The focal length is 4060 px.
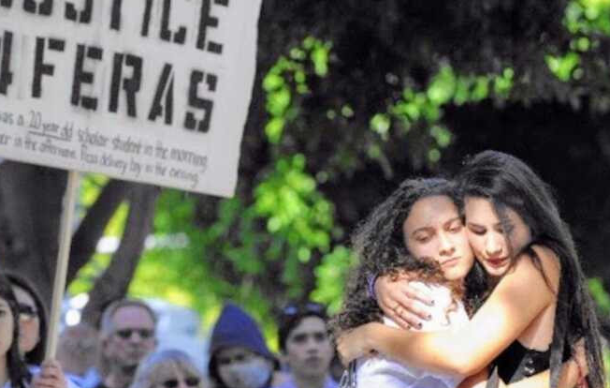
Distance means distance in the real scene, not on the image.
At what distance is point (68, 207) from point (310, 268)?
70.0 ft

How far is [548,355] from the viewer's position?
9.11 metres

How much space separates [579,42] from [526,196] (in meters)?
12.2

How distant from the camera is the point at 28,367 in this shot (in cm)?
1320

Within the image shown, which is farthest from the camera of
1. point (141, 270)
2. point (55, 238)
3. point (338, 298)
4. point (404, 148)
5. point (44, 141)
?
point (141, 270)

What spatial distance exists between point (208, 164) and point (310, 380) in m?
3.87

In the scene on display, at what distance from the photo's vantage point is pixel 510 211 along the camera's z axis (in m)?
9.21

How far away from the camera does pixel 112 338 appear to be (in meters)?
17.2

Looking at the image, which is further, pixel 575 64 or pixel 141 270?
pixel 141 270

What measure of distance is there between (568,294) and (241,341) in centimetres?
965

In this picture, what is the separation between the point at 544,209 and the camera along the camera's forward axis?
30.4 ft

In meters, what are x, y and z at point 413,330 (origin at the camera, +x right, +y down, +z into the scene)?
(0.24, 0.30, 8.98)

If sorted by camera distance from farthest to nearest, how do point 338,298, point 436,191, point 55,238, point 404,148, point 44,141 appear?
point 338,298 > point 404,148 > point 55,238 > point 44,141 > point 436,191

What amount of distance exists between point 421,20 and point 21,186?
2095 mm

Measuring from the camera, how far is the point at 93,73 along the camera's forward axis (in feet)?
43.4

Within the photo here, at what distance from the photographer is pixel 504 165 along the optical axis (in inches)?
369

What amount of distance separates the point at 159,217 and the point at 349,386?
28985 mm

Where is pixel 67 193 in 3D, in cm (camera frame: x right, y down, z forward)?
(-75, 0, 1279)

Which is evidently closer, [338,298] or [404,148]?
[404,148]

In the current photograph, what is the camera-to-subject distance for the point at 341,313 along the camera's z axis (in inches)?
375

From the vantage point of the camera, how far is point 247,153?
2325 centimetres

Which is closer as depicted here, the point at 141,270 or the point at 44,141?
the point at 44,141

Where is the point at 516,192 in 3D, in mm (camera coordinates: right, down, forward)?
(484, -3, 9275)
